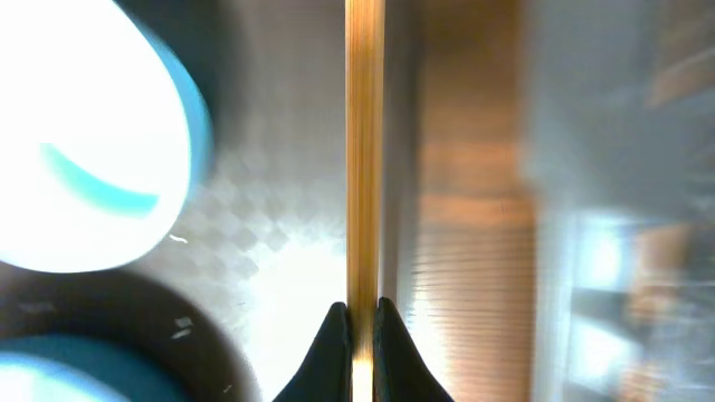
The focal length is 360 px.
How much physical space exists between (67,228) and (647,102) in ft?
0.938

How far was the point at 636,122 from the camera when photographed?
6.55 inches

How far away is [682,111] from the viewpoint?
0.532 feet

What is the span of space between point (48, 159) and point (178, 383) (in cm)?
15.1

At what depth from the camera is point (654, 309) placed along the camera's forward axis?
183 millimetres

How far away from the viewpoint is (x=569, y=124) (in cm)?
17.2

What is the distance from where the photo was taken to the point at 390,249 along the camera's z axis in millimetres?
195

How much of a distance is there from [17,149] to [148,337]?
0.127 m

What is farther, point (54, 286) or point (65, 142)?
point (54, 286)

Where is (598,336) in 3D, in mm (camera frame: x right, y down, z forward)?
(130, 73, 191)

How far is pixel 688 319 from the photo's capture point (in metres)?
0.180

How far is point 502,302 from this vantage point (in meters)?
0.197

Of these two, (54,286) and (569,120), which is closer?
(569,120)

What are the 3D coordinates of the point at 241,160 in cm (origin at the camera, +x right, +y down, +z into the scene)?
(-6.0, -2.1, 19.3)

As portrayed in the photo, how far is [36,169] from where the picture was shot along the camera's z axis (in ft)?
0.621

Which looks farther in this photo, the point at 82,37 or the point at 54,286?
the point at 54,286

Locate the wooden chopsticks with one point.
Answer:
(363, 146)

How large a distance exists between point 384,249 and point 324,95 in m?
0.086
